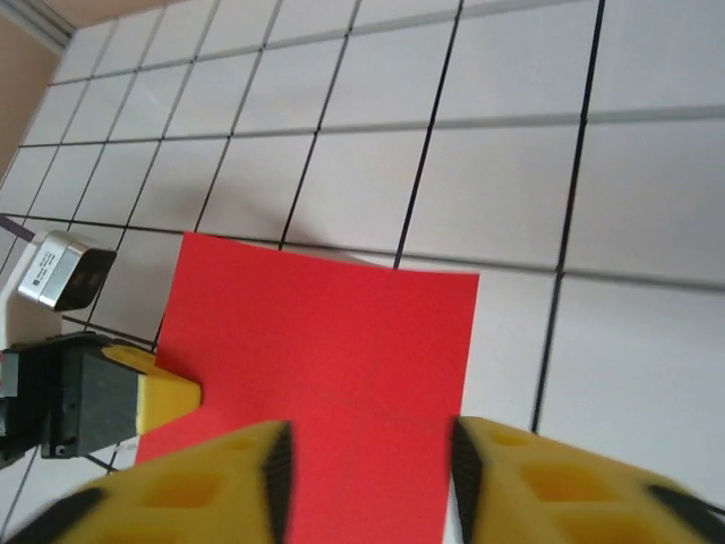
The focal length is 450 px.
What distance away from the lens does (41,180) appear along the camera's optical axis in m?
0.553

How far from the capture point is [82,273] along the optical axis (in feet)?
0.862

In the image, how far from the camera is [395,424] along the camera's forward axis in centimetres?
26.3

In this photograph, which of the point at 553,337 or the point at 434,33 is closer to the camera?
the point at 553,337

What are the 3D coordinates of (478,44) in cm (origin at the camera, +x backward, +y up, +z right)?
(-32.6, 17.0, 8.5)

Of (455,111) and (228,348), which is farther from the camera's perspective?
(455,111)

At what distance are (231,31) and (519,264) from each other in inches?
15.95

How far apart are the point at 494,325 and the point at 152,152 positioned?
395 mm

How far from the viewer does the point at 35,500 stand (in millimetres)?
373

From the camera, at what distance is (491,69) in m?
0.314

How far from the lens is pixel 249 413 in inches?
10.92

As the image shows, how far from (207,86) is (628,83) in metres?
0.382

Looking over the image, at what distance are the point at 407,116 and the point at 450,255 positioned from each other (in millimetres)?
120

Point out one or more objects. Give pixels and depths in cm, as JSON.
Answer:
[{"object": "sheet", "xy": [330, 341], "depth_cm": 28.7}, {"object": "small grey box", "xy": [62, 271], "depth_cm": 25.0}]

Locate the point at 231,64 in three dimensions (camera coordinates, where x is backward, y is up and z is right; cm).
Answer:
(-45.4, 21.7, -13.3)

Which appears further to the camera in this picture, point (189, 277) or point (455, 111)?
point (455, 111)

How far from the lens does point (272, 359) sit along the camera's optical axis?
28.1cm

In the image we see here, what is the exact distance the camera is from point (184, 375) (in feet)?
0.916
